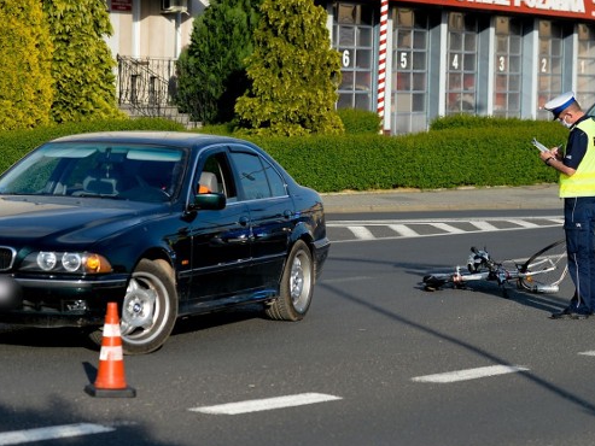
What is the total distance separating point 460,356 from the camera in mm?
11284

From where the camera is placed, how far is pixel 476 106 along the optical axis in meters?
51.1

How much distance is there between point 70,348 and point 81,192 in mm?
1236

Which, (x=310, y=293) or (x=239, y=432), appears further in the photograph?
(x=310, y=293)

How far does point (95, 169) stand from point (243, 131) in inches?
764

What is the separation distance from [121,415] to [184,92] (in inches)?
1190

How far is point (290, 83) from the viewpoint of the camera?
3151 cm

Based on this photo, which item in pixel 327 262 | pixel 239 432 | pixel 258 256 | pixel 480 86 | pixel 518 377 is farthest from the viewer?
pixel 480 86

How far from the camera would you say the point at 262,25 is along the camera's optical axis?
1251 inches

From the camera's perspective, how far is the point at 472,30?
167 ft

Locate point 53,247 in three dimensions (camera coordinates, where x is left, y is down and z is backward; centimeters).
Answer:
(155, 16, -1036)

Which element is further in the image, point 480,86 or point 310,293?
point 480,86

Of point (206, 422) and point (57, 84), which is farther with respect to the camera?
point (57, 84)

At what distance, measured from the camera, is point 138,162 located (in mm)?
11926

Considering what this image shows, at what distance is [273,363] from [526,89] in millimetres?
43901

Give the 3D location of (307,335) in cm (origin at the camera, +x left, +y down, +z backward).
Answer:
(-7, 86, -1225)

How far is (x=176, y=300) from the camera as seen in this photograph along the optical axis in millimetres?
11047

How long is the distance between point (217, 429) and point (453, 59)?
138 ft

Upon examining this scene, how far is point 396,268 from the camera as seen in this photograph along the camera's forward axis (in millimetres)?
17768

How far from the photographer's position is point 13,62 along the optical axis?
1197 inches

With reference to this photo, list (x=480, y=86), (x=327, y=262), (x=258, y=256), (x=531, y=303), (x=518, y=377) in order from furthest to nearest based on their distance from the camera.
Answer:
1. (x=480, y=86)
2. (x=327, y=262)
3. (x=531, y=303)
4. (x=258, y=256)
5. (x=518, y=377)

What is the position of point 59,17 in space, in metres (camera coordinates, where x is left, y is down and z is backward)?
(4.69, -4.07, -32.08)

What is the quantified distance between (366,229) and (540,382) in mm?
13685
